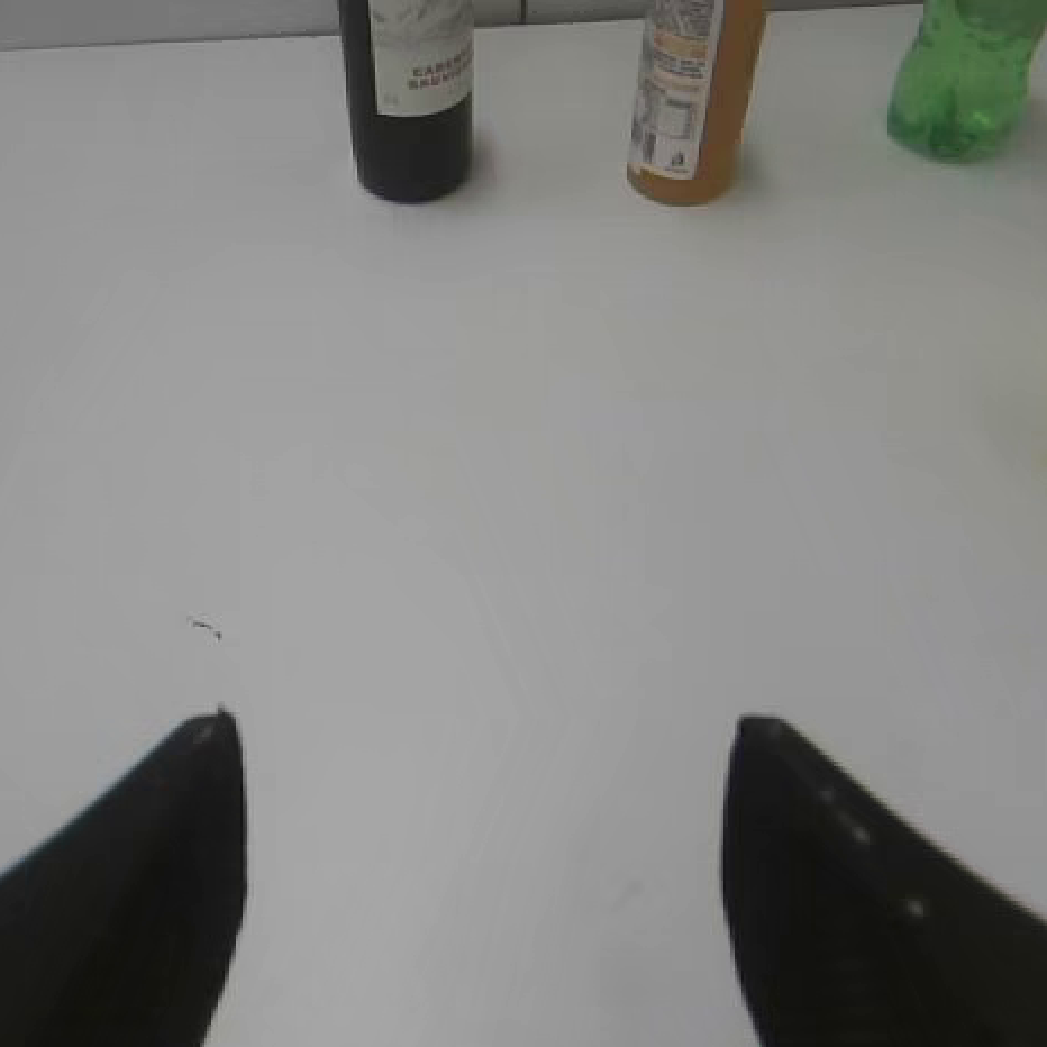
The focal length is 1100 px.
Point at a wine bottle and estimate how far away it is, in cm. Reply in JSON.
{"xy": [407, 46], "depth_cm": 48.3}
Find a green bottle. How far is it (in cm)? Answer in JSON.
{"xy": [962, 84], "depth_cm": 53.3}
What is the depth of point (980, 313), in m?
0.495
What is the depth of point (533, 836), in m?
0.340
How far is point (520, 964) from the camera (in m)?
0.317
